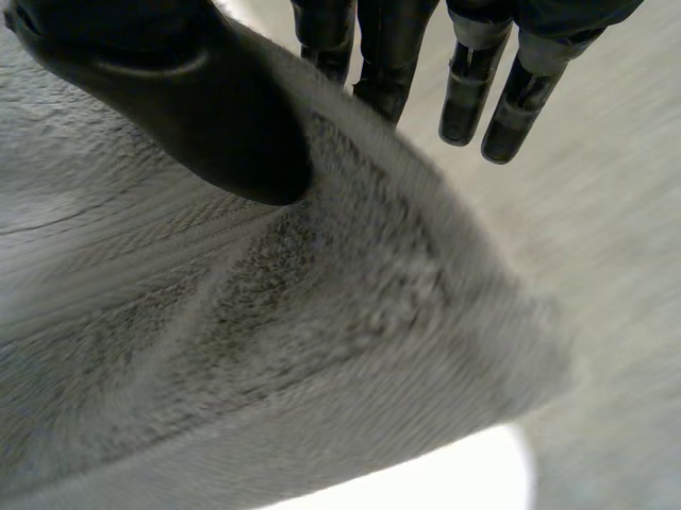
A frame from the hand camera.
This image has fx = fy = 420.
<question>how much further back is point 445,44 compared to point 632,112
Roughly is fine.</question>
<answer>80 mm</answer>
<question>Measure the straight-line distance from point 445,44 to point 585,325. Roughly is fine.</question>
<answer>412 mm</answer>
<question>Please give distance of point 418,62 from point 549,284. Roughly is fine.</question>
<answer>347 mm</answer>
<question>What is the distance between the camera and point 549,284? Roughly is fine.</question>
<answer>545 mm</answer>
<question>Could you check if point 585,325 is closer to the camera than 670 mm? Reply YES or NO.</question>
<answer>YES</answer>
<question>I'm trying to tell which is farther from the camera, point 658,221 or point 418,62.</question>
<answer>Point 418,62</answer>
<question>Point 632,112 from point 658,221, distance? Roughly is fine.</question>
<answer>130 mm</answer>
